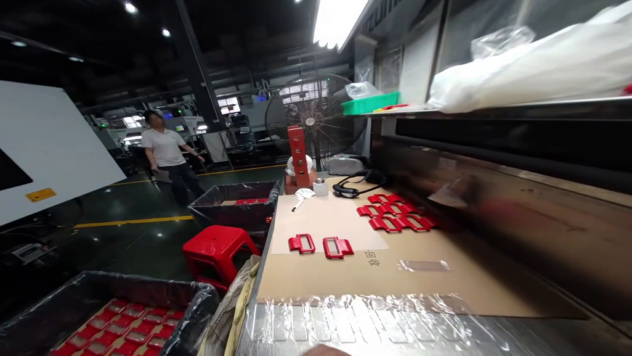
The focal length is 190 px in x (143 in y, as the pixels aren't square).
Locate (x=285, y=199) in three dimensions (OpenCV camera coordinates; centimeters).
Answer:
(-14.7, 13.8, 90.3)

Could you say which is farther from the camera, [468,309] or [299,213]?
[299,213]

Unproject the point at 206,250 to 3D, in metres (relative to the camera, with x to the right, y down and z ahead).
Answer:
(-0.598, 0.531, 0.912)

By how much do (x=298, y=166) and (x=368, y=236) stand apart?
0.487m

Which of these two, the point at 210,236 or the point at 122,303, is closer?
the point at 122,303

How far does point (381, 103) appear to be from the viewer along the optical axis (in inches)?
34.86

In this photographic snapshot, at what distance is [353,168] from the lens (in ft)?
3.815

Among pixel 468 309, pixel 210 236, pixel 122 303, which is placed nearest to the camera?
pixel 468 309

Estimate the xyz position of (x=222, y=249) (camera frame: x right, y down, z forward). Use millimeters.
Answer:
(-507, 518, 924)

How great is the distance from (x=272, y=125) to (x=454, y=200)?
4136 mm

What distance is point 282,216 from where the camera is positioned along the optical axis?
2.411ft

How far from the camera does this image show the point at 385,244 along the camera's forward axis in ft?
1.892

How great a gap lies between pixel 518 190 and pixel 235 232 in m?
1.178

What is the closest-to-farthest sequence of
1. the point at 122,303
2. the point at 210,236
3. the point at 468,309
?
1. the point at 468,309
2. the point at 122,303
3. the point at 210,236

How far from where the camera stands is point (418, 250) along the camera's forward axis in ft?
1.812

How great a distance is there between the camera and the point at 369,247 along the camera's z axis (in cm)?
56.2

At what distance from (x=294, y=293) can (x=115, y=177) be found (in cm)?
209.3

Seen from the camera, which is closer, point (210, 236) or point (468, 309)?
point (468, 309)

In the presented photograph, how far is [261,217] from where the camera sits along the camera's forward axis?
1179 mm

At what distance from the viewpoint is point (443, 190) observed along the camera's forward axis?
626 mm

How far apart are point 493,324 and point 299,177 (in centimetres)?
75.0

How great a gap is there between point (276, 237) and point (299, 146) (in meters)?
0.506

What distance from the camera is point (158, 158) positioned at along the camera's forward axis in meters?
2.264
